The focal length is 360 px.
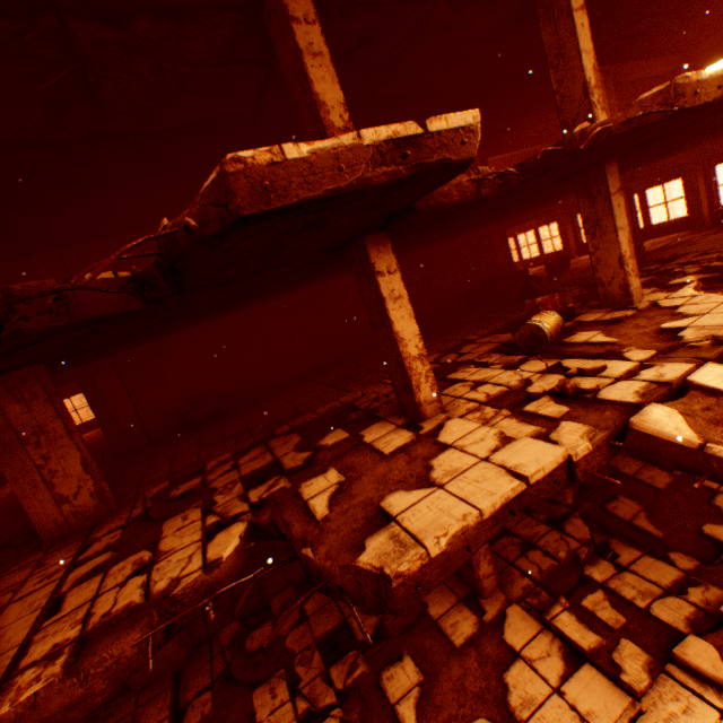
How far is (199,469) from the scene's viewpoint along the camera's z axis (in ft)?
21.8

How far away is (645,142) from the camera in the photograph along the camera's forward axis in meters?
5.93

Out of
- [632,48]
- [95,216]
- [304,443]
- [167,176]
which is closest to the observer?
[304,443]

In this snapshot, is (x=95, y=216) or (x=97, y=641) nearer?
(x=97, y=641)

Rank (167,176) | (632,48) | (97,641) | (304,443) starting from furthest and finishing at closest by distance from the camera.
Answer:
(632,48) → (167,176) → (304,443) → (97,641)

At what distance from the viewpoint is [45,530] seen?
5605 mm

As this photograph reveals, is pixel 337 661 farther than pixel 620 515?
No

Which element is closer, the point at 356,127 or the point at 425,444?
the point at 425,444

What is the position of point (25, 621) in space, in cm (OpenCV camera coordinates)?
(-356, 276, 383)

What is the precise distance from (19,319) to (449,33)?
775cm

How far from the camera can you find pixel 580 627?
187 inches

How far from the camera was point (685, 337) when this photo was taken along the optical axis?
15.6 ft

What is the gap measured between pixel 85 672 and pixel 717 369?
6.64 metres

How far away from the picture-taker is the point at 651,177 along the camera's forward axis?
13961 mm

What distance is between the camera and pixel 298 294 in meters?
12.1

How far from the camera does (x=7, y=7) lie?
349 centimetres

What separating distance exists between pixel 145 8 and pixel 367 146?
3735 mm

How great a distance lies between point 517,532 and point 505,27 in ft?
31.4

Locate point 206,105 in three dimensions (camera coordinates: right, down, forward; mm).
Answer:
(-2548, -4197, 5930)

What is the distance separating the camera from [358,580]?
291 cm

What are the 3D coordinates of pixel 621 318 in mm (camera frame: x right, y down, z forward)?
(4491, -750, 6234)

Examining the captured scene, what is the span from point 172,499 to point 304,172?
214 inches

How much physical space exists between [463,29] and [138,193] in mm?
7249
